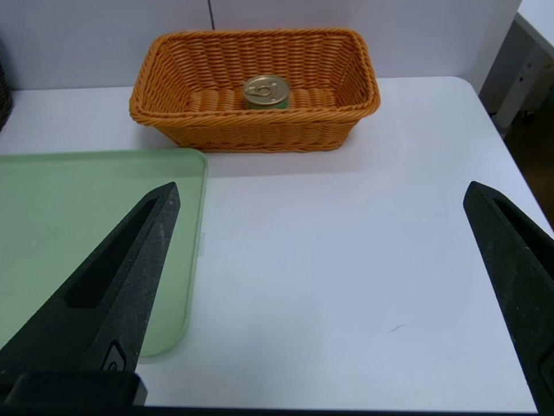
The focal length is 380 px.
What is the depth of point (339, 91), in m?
0.54
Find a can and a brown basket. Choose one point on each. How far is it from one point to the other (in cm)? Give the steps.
Can: pixel (265, 88), depth ≈ 50.7 cm
Brown basket: pixel (199, 65), depth ≈ 54.7 cm
Gap across the image ≈ 11.0 cm
Depth gap = 54.7 - 50.7 = 4.0 cm
Straight-line distance = √(gap across the image² + depth gap²) = √(11.0² + 4.0²) = 11.7 cm
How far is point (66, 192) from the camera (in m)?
0.46
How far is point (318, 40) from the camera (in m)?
0.53
